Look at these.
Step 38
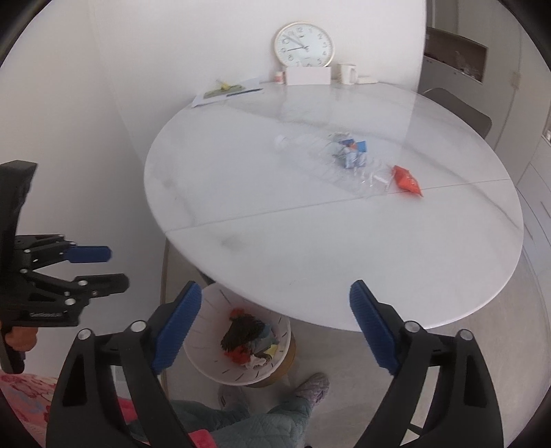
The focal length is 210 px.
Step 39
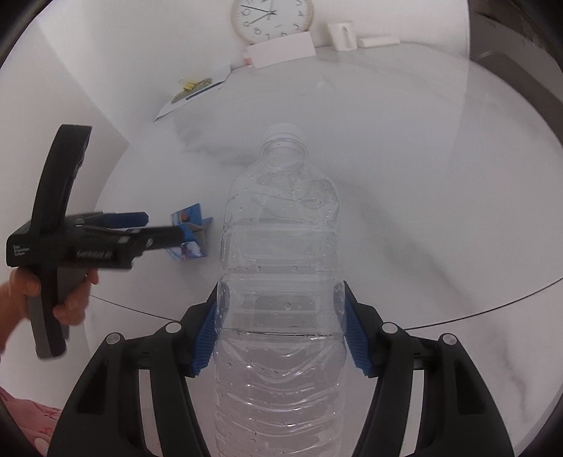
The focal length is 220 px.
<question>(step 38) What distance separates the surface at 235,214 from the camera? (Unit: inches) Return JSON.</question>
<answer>{"estimate_in": 13.3}</answer>
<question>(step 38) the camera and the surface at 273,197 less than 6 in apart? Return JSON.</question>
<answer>{"estimate": false}</answer>
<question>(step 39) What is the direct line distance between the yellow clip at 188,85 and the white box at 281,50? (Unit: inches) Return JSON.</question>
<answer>{"estimate_in": 14.3}</answer>
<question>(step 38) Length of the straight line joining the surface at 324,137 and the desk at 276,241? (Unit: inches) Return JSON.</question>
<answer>{"estimate_in": 12.0}</answer>
